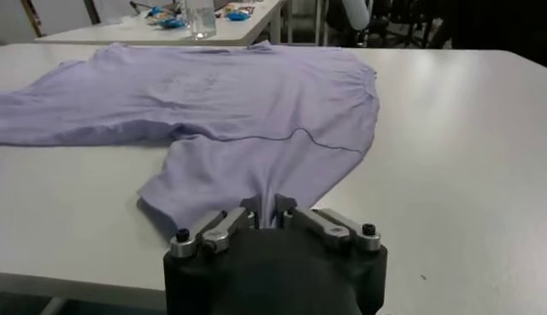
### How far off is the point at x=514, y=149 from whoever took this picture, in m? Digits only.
0.285

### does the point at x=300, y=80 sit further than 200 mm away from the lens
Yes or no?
Yes

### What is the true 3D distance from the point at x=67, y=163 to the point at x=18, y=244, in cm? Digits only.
10.5

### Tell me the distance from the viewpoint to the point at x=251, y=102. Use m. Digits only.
0.393

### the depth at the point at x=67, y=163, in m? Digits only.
0.295

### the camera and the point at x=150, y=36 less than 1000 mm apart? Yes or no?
Yes

